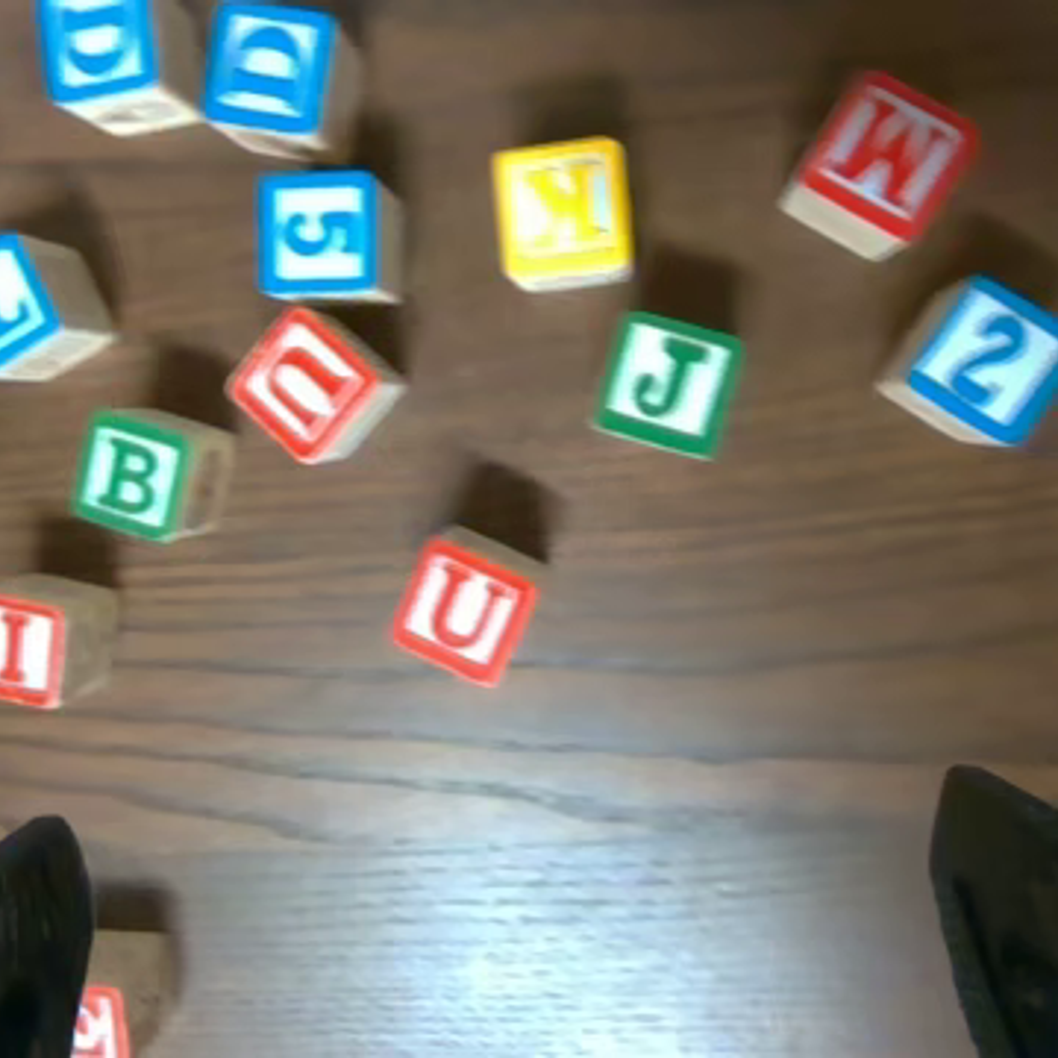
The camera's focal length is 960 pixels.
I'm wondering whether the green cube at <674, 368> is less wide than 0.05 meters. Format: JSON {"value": true}
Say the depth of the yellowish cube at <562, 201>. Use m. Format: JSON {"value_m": 0.230}
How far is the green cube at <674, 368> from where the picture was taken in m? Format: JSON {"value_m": 0.230}
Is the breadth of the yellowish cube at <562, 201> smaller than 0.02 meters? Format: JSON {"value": false}
